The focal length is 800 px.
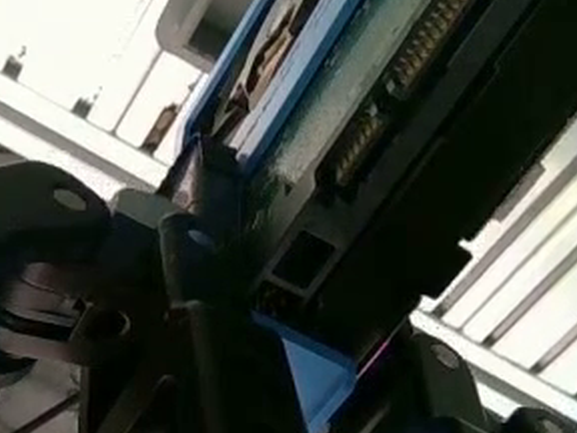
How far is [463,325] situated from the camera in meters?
0.491

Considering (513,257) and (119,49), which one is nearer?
(119,49)

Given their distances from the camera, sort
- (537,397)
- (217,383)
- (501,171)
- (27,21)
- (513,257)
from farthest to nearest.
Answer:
(537,397) > (513,257) > (27,21) > (501,171) > (217,383)

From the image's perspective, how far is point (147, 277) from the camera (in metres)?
0.114

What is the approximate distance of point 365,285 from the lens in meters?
0.119

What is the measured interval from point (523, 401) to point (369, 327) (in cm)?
43.6

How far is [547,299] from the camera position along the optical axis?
0.485 meters

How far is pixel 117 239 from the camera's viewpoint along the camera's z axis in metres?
0.114

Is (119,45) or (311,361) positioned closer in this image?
(311,361)

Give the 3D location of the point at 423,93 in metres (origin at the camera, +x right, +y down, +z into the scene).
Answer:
(0.018, -0.016, 0.109)

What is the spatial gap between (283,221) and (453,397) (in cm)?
3.6

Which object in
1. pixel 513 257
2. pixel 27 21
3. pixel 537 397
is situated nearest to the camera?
pixel 27 21

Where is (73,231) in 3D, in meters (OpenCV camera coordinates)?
(-0.029, 0.002, 0.104)

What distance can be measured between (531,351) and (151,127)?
0.893 feet

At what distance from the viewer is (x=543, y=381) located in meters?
0.515

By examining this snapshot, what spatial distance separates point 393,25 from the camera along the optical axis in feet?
0.383

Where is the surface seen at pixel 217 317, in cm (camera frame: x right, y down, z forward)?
(-0.9, 1.2, 9.6)

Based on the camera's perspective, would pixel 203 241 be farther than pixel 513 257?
No

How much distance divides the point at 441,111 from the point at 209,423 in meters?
0.054

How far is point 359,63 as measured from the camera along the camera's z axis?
12.2 centimetres

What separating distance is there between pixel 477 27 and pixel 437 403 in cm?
5.2

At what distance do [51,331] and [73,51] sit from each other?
0.320 metres

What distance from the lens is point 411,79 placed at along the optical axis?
109mm
